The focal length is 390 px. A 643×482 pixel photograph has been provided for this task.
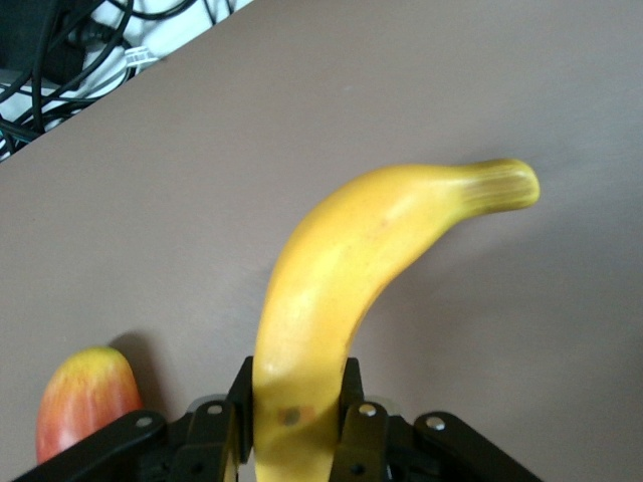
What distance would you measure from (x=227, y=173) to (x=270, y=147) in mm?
35

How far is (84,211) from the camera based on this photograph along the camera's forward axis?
28.9cm

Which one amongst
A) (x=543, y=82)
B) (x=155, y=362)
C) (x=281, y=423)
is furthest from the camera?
(x=155, y=362)

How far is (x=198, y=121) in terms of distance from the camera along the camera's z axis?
272 millimetres

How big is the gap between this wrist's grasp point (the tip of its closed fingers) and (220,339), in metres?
0.12

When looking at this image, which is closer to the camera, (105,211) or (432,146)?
(432,146)

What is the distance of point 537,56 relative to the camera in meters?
0.23

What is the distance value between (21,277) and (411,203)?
1.030 ft

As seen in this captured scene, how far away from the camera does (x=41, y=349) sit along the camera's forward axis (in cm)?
29.4

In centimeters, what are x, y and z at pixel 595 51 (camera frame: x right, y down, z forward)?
(15.8, -11.4, 22.6)

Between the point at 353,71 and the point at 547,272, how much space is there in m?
0.17

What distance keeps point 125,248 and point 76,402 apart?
0.344ft

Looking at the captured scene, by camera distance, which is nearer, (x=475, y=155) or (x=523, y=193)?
(x=523, y=193)

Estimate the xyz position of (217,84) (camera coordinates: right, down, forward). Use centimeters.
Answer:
(-7.5, -11.2, 27.0)

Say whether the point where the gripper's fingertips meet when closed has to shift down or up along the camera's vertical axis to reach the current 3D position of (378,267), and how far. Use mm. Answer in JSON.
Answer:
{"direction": "up", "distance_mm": 55}

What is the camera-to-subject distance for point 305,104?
258 mm

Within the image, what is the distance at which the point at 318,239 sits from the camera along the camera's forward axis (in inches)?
5.16

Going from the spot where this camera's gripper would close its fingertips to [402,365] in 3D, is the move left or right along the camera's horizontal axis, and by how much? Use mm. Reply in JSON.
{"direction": "right", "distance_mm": 59}

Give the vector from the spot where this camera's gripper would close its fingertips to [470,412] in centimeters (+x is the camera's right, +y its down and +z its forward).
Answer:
(10.0, 4.0, 7.4)

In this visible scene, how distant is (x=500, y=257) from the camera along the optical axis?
0.23 metres

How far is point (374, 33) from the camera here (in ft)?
0.82

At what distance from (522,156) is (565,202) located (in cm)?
3.7

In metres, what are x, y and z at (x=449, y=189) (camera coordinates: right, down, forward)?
(0.043, -0.020, 0.136)

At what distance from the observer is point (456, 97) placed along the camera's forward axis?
240 mm

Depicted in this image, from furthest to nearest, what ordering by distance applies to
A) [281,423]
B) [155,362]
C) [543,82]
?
1. [155,362]
2. [543,82]
3. [281,423]

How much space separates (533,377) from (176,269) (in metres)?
0.24
